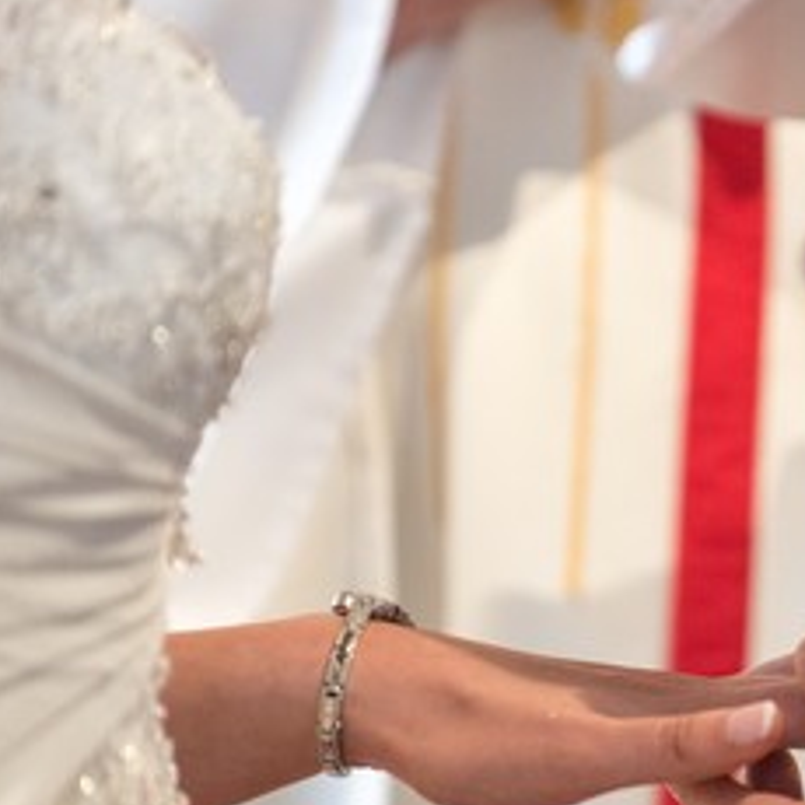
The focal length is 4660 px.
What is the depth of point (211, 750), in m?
1.270
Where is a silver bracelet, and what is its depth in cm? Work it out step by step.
Pixel: (344, 673)
Endpoints: (323, 768), (365, 593)
Span in pixels = sqrt((365 - 323)^2 + (768 - 593)^2) = 180 px
Actual span: about 4.9 cm
Depth = focal length * actual span / span in pixels = 4660 * 4.9 / 180 = 126.9 cm
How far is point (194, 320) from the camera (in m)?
1.119
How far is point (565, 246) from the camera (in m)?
1.624
